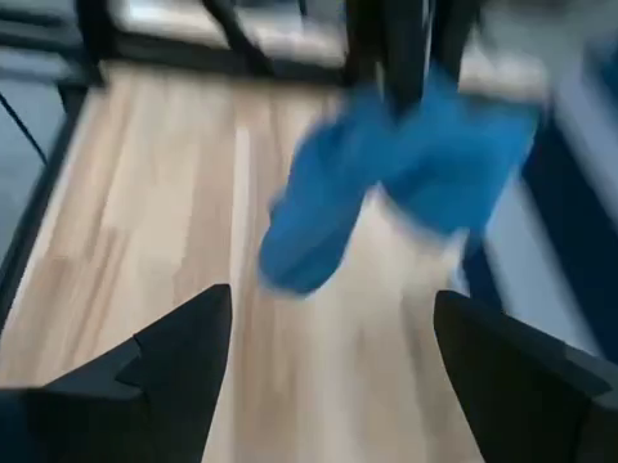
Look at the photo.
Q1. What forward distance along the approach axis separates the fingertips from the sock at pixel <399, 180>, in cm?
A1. Measured along the approach axis, the fingertips are short of the sock at pixel <399, 180> by 9.4 centimetres.

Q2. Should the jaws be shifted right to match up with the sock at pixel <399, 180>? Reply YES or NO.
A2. YES.

